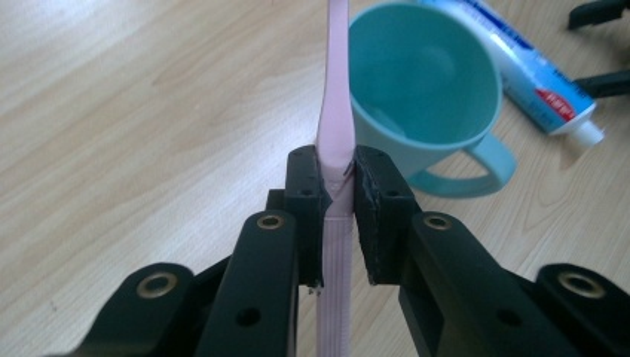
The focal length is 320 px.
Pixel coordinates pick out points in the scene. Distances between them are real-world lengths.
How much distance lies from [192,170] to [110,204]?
57mm

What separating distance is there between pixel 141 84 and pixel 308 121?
129mm

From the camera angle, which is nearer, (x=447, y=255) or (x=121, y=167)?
(x=447, y=255)

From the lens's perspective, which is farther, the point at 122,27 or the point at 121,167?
the point at 122,27

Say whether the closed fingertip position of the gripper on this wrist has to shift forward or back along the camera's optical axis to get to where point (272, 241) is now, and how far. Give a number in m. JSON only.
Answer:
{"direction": "back", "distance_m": 0.043}

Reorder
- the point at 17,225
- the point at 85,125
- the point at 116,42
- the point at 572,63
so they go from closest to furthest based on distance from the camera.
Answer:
the point at 17,225 < the point at 85,125 < the point at 116,42 < the point at 572,63

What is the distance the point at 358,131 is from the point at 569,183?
0.231 m

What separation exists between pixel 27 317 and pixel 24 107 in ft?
0.461

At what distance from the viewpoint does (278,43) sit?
271 millimetres

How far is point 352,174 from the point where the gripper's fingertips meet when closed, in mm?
13

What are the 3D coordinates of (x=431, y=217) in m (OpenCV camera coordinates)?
(0.028, 0.009, 0.077)

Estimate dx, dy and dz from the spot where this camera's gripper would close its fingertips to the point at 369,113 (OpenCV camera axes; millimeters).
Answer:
(33, -54, 146)

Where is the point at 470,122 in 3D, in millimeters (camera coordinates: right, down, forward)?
(90, -33, 187)

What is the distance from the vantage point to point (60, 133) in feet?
0.732

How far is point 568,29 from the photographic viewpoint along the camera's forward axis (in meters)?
0.329

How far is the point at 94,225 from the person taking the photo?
20.9 centimetres

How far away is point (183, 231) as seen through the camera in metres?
0.217

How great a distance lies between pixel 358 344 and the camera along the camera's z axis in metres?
0.213

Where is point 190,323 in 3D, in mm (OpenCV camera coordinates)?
(-23, 27, 60)

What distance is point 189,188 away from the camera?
0.226 metres

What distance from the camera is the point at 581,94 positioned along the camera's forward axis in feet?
0.844

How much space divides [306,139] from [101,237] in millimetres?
155

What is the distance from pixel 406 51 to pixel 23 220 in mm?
265

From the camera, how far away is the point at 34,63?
0.770ft

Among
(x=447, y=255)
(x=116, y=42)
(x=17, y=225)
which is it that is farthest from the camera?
(x=116, y=42)

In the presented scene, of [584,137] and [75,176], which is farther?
[584,137]

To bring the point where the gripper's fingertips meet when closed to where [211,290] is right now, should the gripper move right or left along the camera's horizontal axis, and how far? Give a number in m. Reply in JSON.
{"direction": "left", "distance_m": 0.032}
